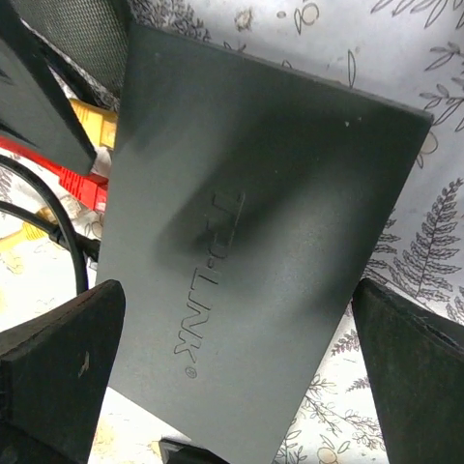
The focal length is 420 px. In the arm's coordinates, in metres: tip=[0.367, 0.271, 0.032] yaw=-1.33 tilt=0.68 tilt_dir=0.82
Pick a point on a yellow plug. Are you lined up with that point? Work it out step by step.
Yellow plug: at (98, 120)
Going straight down, the gripper lands at: (239, 286)
Gap right in the picture: about -0.064 m
Gap up in the picture: about 0.056 m
Picture right, in the arm's axes = (cos(yaw), sin(yaw)) = (cos(-1.33), sin(-1.33)) = (0.238, -0.971)
Picture up, in the arm's axes = (-sin(yaw), cos(yaw)) = (0.971, 0.238)
Move = gap right * picture right + gap up * picture up = -0.064 * (0.238, -0.971) + 0.056 * (0.971, 0.238) = (0.039, 0.075) m
Goal = tip + move = (0.367, 0.271) + (0.039, 0.075) = (0.406, 0.346) m
Length of the move = sqrt(0.039^2 + 0.075^2) = 0.085 m
Lined up (within 0.02 m)? 0.085 >= 0.02, so no
